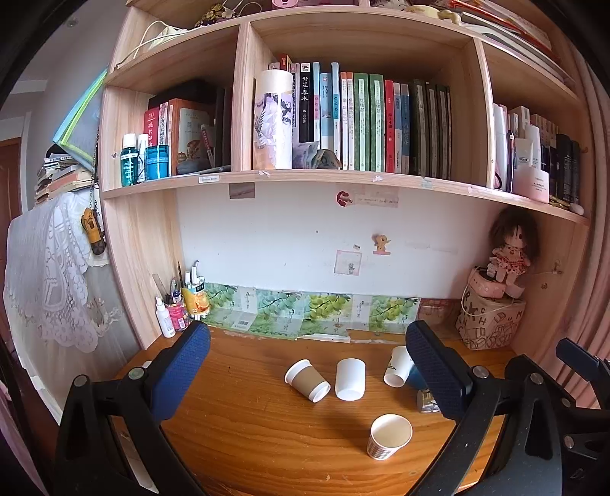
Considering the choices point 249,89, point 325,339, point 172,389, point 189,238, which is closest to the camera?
point 172,389

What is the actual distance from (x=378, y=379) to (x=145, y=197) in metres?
0.78

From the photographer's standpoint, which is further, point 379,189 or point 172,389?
point 379,189

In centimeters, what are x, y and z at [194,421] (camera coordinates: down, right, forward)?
(34.7, -23.2, 35.5)

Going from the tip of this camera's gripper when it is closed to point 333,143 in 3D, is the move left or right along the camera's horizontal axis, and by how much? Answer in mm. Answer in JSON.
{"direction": "right", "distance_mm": 55}

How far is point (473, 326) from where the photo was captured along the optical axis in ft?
1.75

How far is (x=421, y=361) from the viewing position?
3.45 inches

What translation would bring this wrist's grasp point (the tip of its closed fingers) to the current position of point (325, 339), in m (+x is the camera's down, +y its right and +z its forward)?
(0.210, 0.056, 0.516)

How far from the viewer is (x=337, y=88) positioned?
36.6cm

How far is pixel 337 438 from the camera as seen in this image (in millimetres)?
347

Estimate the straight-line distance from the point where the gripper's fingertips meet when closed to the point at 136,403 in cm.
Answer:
9.9

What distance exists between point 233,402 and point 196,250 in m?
0.50

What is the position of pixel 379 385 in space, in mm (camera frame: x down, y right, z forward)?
(308, 174, 474)

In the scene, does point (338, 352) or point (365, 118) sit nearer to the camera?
point (365, 118)

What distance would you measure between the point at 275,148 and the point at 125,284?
1.679 feet

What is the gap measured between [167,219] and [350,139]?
58.1cm

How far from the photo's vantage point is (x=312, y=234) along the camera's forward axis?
649 mm

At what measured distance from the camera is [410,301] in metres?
0.66

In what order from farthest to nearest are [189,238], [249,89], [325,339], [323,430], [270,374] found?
[189,238] → [325,339] → [270,374] → [323,430] → [249,89]

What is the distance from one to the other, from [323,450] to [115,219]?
681 mm

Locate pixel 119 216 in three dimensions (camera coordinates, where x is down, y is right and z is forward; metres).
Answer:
(-0.096, -0.465, 0.442)

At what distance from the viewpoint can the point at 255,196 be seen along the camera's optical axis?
63.8cm

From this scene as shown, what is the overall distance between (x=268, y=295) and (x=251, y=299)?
0.206ft

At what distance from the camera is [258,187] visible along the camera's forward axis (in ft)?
2.06

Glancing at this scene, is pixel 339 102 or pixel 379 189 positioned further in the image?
pixel 379 189

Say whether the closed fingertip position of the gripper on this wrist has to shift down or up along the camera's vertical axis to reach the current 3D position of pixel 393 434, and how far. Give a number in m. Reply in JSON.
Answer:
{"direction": "down", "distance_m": 0.271}

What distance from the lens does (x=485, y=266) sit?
1.924 feet
